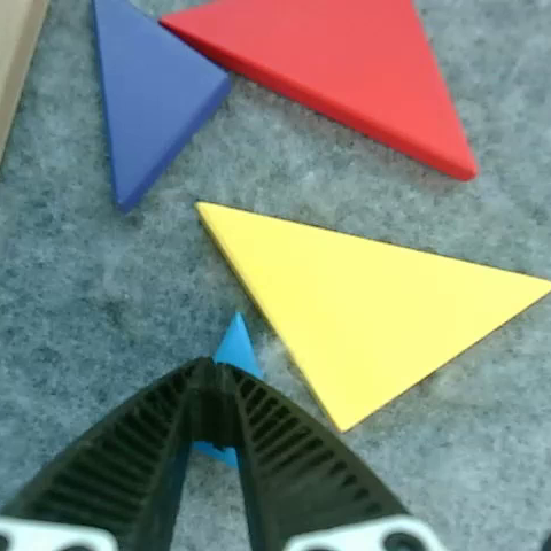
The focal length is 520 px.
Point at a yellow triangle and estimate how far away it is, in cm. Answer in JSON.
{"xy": [369, 315], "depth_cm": 13.1}
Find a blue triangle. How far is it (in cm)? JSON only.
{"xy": [162, 88], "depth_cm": 13.6}
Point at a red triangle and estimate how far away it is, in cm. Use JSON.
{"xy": [354, 60], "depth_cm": 14.1}
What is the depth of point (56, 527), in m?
0.074
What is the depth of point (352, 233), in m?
0.142
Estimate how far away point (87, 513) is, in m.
0.079
